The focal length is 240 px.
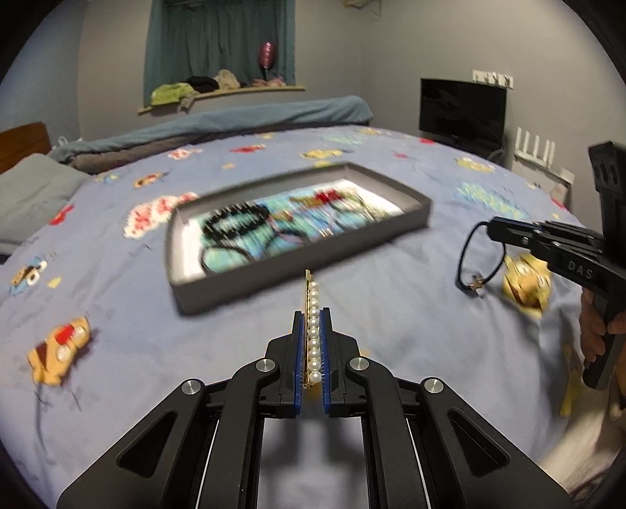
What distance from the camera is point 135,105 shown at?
4.545 ft

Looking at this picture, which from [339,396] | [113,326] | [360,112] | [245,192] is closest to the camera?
[339,396]

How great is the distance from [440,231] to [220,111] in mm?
1195

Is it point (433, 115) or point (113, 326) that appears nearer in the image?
point (113, 326)

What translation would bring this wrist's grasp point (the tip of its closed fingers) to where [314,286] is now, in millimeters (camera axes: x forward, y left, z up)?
(10, -1, 19)

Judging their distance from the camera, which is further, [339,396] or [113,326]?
[113,326]

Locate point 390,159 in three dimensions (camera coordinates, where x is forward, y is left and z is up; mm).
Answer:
(560, -200, 254)

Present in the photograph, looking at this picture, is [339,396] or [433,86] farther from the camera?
[433,86]

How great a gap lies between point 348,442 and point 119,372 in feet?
0.533

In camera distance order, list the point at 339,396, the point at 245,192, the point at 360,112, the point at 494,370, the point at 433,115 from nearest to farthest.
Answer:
1. the point at 339,396
2. the point at 494,370
3. the point at 245,192
4. the point at 360,112
5. the point at 433,115

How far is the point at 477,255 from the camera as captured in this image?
21.3cm

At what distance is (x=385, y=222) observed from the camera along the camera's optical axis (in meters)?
0.236

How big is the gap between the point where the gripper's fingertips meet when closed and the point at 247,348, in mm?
56

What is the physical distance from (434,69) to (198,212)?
6.665 ft

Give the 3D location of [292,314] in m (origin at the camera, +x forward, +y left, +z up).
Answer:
(0.177, 0.016, -0.042)

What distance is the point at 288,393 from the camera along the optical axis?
67 mm

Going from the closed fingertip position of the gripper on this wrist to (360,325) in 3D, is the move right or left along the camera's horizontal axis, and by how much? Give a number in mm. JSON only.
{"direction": "right", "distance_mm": 35}

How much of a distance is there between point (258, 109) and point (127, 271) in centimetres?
113.9

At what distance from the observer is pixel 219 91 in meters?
1.726

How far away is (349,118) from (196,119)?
81.5 cm

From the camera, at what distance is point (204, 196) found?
315mm

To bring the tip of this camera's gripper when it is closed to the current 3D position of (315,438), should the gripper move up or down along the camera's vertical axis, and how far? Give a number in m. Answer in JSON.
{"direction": "down", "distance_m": 0.065}

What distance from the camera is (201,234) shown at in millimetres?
285

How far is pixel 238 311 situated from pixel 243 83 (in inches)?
112.18

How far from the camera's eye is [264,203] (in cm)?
34.9

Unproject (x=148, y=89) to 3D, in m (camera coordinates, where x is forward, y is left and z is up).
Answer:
(1.370, 1.466, 1.507)

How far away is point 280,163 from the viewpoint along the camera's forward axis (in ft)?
1.765
